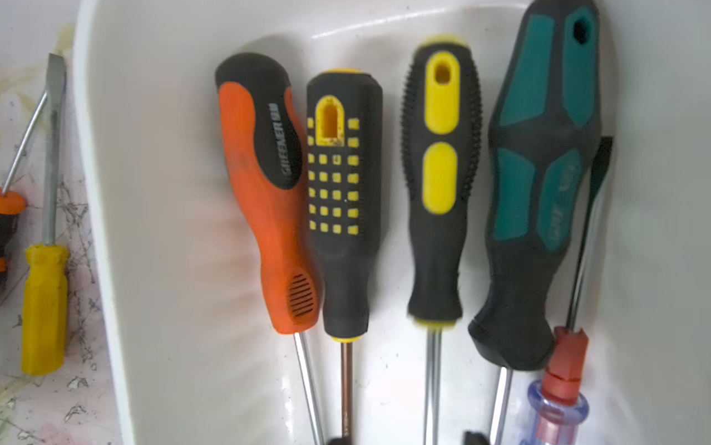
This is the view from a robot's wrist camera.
### How far is the point at [227, 254] from me, looking through this camera? Roughly is fine. Spell it out.
Fifteen centimetres.

### From the camera, how far is the point at [222, 211]? Roughly is fine. Spell it out.
Fifteen centimetres.

### What is the distance between the camera and the point at [315, 299]? Roughly is fine. Spell it out.
Sixteen centimetres.

